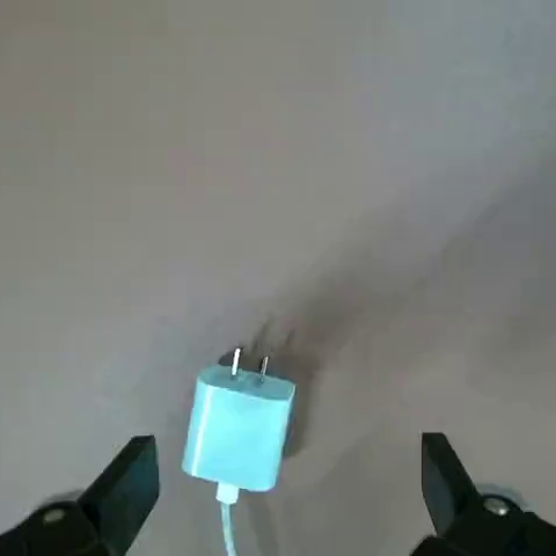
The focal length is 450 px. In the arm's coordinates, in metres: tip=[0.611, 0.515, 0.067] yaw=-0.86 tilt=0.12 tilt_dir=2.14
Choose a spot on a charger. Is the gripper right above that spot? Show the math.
Charger: at (240, 414)
Going straight down, the gripper lands at: (314, 384)
Gap right in the image ≈ -0.029 m
Gap up in the image ≈ -0.006 m
Image right, in the arm's axes = (cos(yaw), sin(yaw)) = (cos(-0.86), sin(-0.86)) = (0.652, -0.758)
Image up, in the arm's axes = (-sin(yaw), cos(yaw)) = (0.758, 0.652)
Move = gap right × image right + gap up × image up = -0.029 × (0.652, -0.758) + (-0.006) × (0.758, 0.652) = (-0.023, 0.018) m
Goal = tip + move = (0.611, 0.515) + (-0.023, 0.018) = (0.588, 0.533) m
Length of the move = √((-0.023)² + 0.018²) = 0.029 m
Lined up (within 0.02 m)? 0.029 ≥ 0.02, so no
